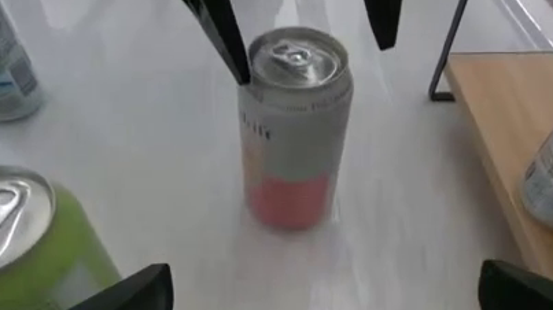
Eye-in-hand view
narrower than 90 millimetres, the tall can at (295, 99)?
Yes

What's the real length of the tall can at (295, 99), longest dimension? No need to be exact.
Approx. 129 millimetres

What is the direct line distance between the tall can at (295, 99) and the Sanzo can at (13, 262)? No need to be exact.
Approx. 147 millimetres

